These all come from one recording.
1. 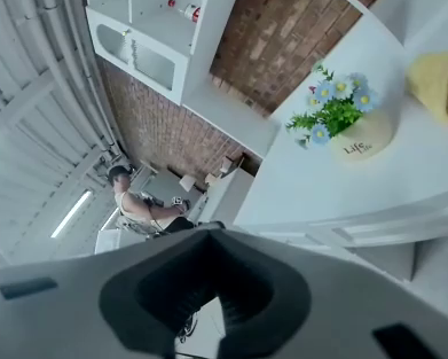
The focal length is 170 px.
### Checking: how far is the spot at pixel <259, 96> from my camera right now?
92 cm

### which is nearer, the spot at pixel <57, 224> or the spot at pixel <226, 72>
the spot at pixel <226, 72>

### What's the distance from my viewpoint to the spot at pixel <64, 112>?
168 cm

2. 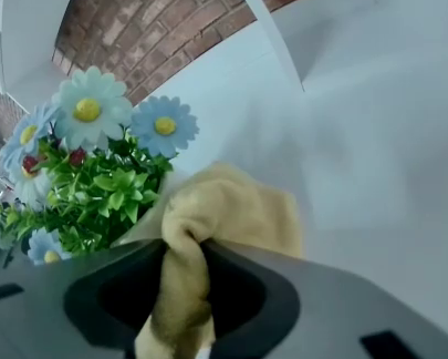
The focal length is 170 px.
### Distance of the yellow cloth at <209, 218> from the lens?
11 cm

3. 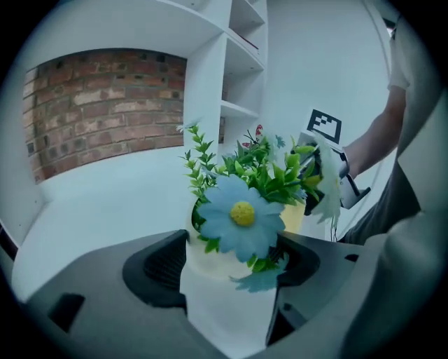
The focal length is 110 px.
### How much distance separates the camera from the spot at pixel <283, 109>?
38 cm

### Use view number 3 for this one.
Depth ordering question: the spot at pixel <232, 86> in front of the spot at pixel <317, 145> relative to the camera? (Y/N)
N

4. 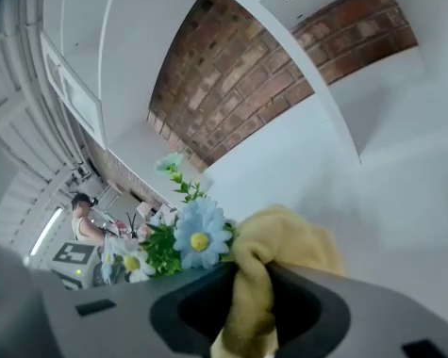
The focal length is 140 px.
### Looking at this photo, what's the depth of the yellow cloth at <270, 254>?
9 cm

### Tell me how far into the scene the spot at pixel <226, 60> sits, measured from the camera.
42 cm

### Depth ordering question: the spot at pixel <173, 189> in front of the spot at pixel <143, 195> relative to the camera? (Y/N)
Y

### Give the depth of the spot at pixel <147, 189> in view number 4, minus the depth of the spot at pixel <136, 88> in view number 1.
43 cm

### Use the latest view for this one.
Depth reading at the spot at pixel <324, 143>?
26 cm

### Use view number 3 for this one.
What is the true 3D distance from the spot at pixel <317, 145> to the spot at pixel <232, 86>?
62 cm

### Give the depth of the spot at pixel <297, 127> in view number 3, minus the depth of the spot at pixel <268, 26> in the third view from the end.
22 cm

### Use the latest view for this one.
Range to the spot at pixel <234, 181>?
55 cm

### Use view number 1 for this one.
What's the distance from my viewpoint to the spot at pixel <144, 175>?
335 cm

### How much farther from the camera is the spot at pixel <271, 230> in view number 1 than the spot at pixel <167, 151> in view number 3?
13 cm

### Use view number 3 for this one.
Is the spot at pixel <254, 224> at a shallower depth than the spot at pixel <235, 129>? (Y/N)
Y

